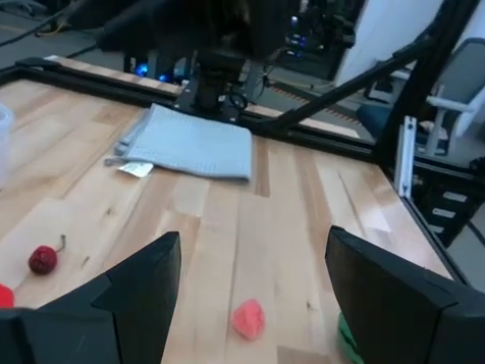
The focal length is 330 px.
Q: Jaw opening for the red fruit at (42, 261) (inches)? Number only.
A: 0.8
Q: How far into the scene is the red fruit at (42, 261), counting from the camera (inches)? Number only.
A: 11.0
